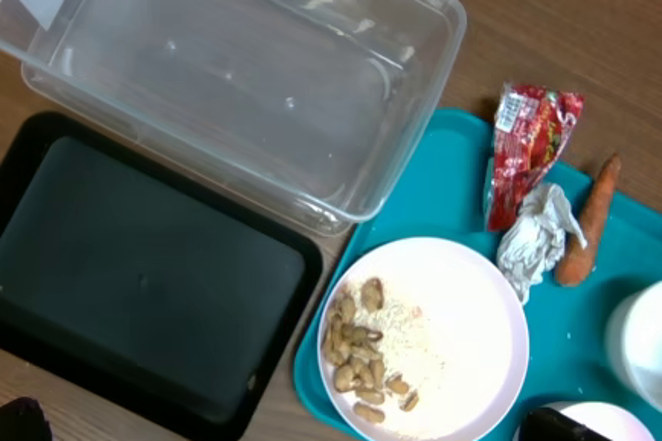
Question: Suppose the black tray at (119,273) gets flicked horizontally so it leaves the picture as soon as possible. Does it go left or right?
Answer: Left

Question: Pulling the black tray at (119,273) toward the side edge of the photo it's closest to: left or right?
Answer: Left

